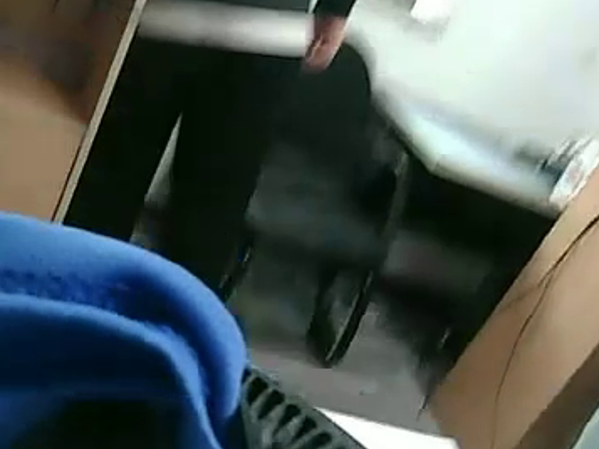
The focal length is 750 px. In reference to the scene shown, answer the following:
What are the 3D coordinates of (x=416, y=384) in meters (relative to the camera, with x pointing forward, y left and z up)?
(2.230, -0.344, -0.471)

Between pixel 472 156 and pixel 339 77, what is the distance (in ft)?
1.457

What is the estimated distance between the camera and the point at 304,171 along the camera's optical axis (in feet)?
7.341

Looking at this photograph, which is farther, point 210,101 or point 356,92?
point 356,92

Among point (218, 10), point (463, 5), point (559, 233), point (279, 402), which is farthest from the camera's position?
point (463, 5)

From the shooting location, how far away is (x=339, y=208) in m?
2.201

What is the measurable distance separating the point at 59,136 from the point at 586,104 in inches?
75.64

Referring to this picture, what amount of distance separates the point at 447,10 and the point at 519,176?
75.3 centimetres

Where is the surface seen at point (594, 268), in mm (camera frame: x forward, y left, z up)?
(1799, -677, -104)

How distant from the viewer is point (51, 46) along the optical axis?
160.6 cm

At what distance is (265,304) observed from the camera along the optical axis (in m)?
2.229

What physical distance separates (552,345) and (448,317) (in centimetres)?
72.9

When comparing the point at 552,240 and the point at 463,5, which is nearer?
the point at 552,240

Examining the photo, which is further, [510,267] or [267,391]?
[510,267]

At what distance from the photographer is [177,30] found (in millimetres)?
1475

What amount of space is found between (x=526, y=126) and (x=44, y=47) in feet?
5.898

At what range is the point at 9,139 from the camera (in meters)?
1.531

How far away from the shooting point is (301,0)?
1454 millimetres

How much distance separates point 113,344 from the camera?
11.7cm

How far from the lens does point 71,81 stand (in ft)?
5.350

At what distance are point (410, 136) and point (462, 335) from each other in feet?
2.185

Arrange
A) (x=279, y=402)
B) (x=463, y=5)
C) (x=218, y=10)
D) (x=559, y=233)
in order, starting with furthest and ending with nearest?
(x=463, y=5) > (x=559, y=233) > (x=218, y=10) > (x=279, y=402)

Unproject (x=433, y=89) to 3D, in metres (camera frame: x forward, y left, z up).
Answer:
(2.789, -0.478, 0.483)
